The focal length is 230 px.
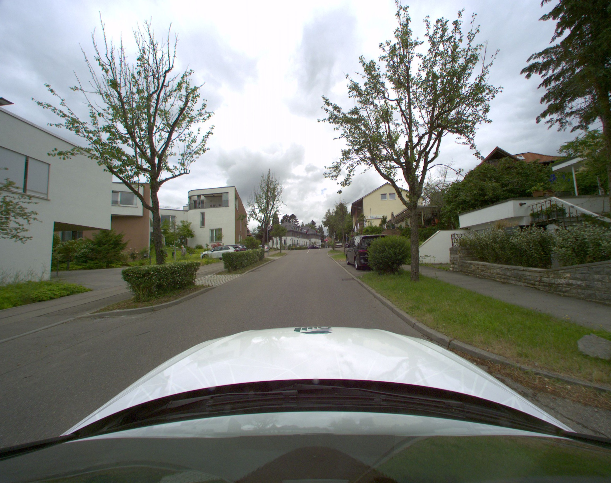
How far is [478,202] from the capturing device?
16.1 meters

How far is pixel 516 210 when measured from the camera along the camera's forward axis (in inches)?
415

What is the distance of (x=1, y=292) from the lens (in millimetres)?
7247

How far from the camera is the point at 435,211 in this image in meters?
28.0

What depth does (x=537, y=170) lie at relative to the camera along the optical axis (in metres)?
15.0

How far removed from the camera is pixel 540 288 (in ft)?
20.8

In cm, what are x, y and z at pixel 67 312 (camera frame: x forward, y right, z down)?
(598, -633, 186)

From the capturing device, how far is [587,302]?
16.5 feet

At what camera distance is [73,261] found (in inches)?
864

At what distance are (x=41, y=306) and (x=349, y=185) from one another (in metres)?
10.6

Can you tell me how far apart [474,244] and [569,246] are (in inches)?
130

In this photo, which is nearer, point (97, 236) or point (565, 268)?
point (565, 268)

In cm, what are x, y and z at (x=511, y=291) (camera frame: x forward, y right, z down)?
(622, 549, 137)

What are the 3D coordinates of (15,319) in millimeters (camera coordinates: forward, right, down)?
(5523, -7113, 1897)

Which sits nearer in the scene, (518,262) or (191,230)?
(518,262)

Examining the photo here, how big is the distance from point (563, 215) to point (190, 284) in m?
16.3

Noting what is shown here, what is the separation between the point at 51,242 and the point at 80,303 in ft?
27.0

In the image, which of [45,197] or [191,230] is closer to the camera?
[45,197]

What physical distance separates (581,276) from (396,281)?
4107 millimetres

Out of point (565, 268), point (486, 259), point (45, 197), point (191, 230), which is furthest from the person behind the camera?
point (191, 230)

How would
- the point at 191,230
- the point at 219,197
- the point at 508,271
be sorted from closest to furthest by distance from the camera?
the point at 508,271
the point at 191,230
the point at 219,197

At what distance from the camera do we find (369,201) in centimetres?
4023

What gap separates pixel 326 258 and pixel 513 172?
1552 centimetres
